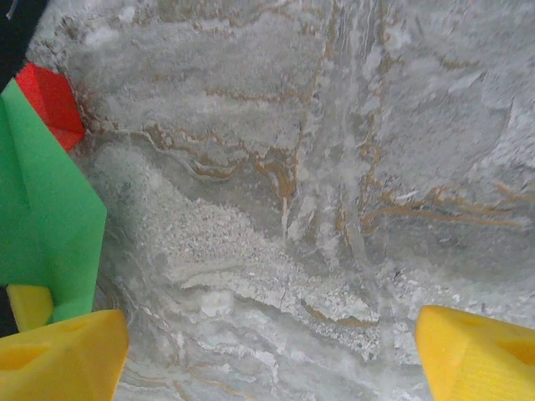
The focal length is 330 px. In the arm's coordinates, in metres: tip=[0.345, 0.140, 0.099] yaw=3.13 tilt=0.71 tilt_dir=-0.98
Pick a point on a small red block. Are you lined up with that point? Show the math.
Small red block: at (45, 88)
Where the gripper would land if it went straight down: (342, 286)
Error right in the image ~ -0.211 m
Error up in the image ~ 0.143 m
Image right, in the arm's axes = (cos(yaw), sin(yaw)) = (cos(3.13), sin(3.13)) = (-1.000, 0.012)
Image up, in the arm's axes = (-sin(yaw), cos(yaw)) = (-0.012, -1.000)
Move = error right * image right + error up * image up = -0.211 * (-1.000, 0.012) + 0.143 * (-0.012, -1.000) = (0.209, -0.146) m
New position = tip + move = (0.345, 0.140) + (0.209, -0.146) = (0.554, -0.006) m
Distance to move = sqrt(0.209**2 + (-0.146)**2) = 0.255 m
Lined up (within 0.02 m)? 0.255 >= 0.02, so no
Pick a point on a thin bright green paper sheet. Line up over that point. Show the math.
Thin bright green paper sheet: at (65, 262)
Where the gripper would land if it went straight down: (342, 286)
Error right in the image ~ -0.170 m
Error up in the image ~ 0.013 m
Image right, in the arm's axes = (cos(yaw), sin(yaw)) = (cos(3.13), sin(3.13)) = (-1.000, 0.012)
Image up, in the arm's axes = (-sin(yaw), cos(yaw)) = (-0.012, -1.000)
Move = error right * image right + error up * image up = -0.170 * (-1.000, 0.012) + 0.013 * (-0.012, -1.000) = (0.170, -0.015) m
New position = tip + move = (0.345, 0.140) + (0.170, -0.015) = (0.515, 0.125) m
Distance to move = sqrt(0.170**2 + (-0.015)**2) = 0.171 m
Already lined up (within 0.02 m)? 0.171 >= 0.02, so no
